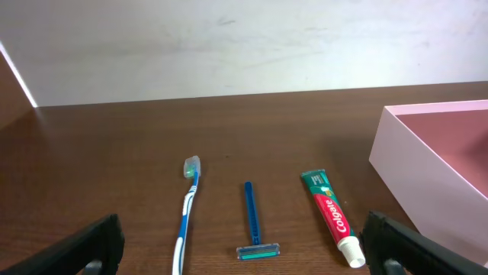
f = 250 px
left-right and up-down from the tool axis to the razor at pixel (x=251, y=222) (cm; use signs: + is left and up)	-0.8, -14.9
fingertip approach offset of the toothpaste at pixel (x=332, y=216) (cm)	14.2
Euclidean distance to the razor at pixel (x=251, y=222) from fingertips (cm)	21.2
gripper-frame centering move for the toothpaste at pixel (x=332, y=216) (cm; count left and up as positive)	-9.9, -13.1
